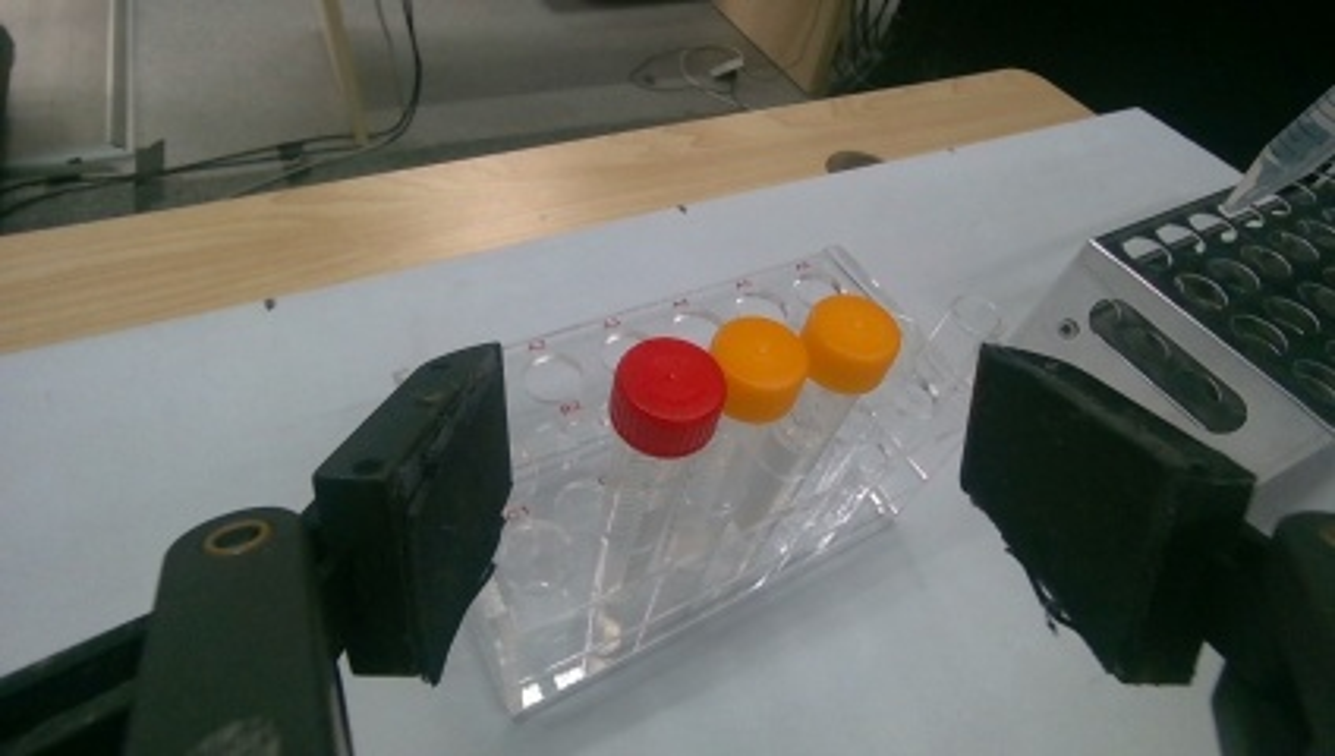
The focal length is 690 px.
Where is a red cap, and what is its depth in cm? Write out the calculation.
Location: (665, 404)
Edges: (648, 451), (685, 340)
Span in pixels = √((685 − 648)² + (451 − 340)²) = 117 px
Real span ≈ 2.2 cm
Distance = focal length × real span ÷ span in pixels = 690 × 2.2 ÷ 117 = 13.0 cm
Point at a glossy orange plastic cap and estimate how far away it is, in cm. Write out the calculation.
Location: (757, 351)
Edges: (752, 319), (773, 421)
Span in pixels = √((773 − 752)² + (421 − 319)²) = 104 px
Real span ≈ 2.1 cm
Distance = focal length × real span ÷ span in pixels = 690 × 2.1 ÷ 104 = 13.9 cm
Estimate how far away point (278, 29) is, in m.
1.77
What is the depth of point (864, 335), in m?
0.14
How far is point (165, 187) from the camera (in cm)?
133.5
